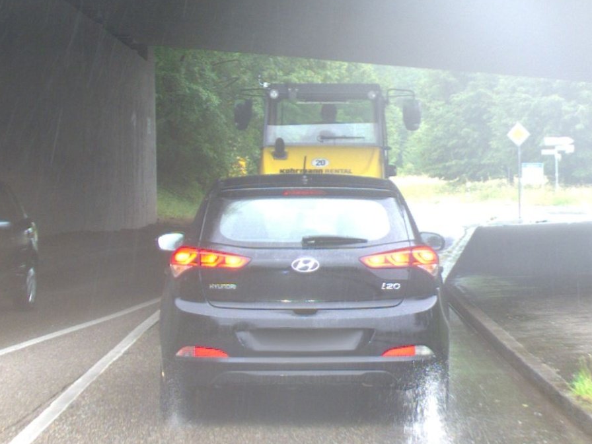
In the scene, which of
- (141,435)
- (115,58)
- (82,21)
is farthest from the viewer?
(115,58)

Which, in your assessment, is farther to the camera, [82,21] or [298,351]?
[82,21]

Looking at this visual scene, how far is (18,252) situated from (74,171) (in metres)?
27.3

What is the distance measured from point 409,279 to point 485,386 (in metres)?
0.75

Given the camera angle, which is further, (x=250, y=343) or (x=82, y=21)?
(x=82, y=21)

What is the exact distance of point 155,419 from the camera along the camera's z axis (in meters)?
12.7

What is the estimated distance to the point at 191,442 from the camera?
12369mm

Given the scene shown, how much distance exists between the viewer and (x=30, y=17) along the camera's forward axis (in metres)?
45.2

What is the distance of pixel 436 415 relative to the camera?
12640 mm

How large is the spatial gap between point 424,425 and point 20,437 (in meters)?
2.25

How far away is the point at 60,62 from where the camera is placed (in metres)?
48.2

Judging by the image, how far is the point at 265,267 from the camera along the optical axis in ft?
41.7

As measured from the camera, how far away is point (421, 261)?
12766 mm

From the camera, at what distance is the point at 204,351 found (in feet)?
41.4

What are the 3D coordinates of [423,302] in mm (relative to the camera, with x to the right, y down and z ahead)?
(717, 448, 12674)

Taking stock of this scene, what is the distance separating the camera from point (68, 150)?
4927 centimetres

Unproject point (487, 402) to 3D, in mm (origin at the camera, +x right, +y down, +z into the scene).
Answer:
(1054, 990, 12482)

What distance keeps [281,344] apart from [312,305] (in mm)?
276

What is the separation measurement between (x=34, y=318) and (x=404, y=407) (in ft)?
33.8

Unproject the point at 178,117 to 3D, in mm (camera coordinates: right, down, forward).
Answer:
(-3660, -3225, 70743)

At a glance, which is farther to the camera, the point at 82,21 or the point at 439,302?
the point at 82,21

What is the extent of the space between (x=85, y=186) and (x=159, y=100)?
10.8 m

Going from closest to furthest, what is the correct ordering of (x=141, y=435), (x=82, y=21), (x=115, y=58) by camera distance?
(x=141, y=435) < (x=82, y=21) < (x=115, y=58)
